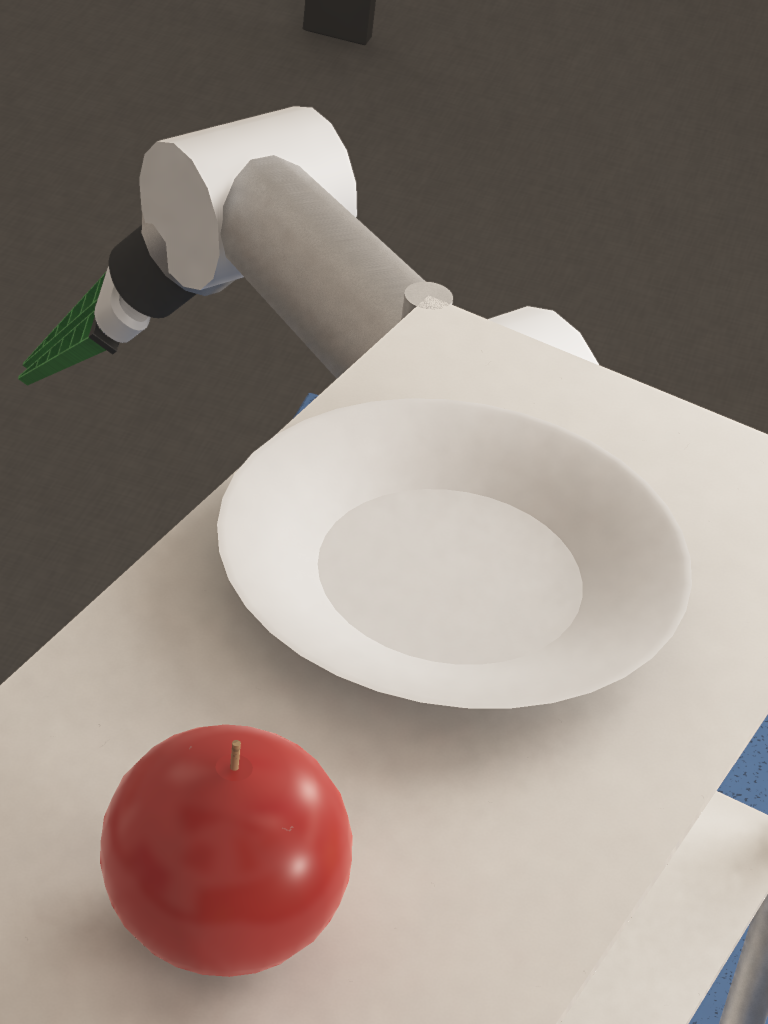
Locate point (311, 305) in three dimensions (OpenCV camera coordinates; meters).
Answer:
(-0.044, -0.126, 1.411)

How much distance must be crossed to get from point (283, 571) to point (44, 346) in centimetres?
96.7

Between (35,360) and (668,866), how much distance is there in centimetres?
89.0

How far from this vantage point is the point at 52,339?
1.763 metres

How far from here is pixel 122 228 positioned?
3.669 m

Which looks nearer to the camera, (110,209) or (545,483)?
(545,483)

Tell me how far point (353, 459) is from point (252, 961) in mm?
265

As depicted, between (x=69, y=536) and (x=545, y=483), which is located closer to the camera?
(x=545, y=483)

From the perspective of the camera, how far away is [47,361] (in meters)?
1.741

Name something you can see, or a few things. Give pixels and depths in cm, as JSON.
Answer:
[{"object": "plate", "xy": [454, 553], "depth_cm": 86.9}]

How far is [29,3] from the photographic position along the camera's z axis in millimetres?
4216

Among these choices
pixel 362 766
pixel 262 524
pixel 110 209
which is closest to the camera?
pixel 362 766

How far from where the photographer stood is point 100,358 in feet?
11.133

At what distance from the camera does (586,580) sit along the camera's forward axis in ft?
2.833

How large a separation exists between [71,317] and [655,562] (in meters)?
0.975

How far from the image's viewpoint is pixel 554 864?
757 millimetres

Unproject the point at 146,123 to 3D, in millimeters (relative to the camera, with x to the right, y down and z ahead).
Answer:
(-404, -661, 3929)

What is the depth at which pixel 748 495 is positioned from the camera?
92.2 centimetres
